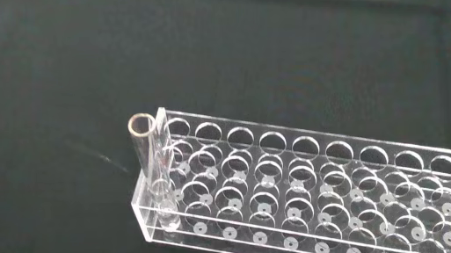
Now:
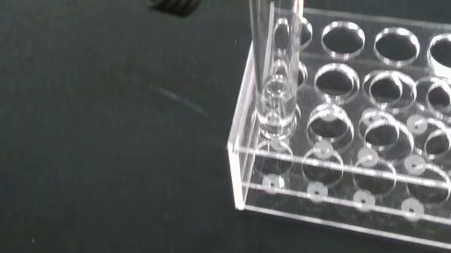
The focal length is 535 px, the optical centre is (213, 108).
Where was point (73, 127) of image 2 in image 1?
[34, 182]
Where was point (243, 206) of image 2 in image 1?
[151, 239]
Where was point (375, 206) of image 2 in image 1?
[237, 238]
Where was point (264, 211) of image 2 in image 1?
[166, 243]
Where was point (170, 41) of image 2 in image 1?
[107, 118]
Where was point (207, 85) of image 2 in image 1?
[132, 151]
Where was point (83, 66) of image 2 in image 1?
[42, 136]
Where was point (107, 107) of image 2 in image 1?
[59, 167]
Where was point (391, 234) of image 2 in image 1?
out of view
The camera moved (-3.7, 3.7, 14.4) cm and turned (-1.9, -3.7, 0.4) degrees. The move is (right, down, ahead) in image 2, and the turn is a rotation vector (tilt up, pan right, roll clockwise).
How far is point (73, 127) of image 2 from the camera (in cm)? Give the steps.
Same point in image 1: (34, 182)
Lens distortion: small
Corrected for the turn = (34, 182) rotated by (1.9, 3.7, -0.4) degrees = (73, 164)
Disparity in y = 164 - 127 = 37 px
Pixels from centre = 164 - 108 = 56 px
Depth = (focal length * move down - pixels from centre * move ahead) / disparity = (535 * 3.7 - 56 * 14.4) / 37 = (1979.5 - 806.4) / 37 = 1173.1 / 37 = 31.7 cm
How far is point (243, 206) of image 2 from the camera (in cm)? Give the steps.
Same point in image 1: (151, 239)
Lens distortion: small
Corrected for the turn = (151, 239) rotated by (1.9, 3.7, -0.4) degrees = (187, 220)
Disparity in x = 187 - 243 = -56 px
Pixels from centre = 187 - 213 = -26 px
Depth = (focal length * move right - pixels from centre * move ahead) / disparity = (535 * (-3.7) - (-26) * 14.4) / (-56) = (-1979.5 - (-374.4)) / (-56) = -1605.1 / (-56) = 28.7 cm
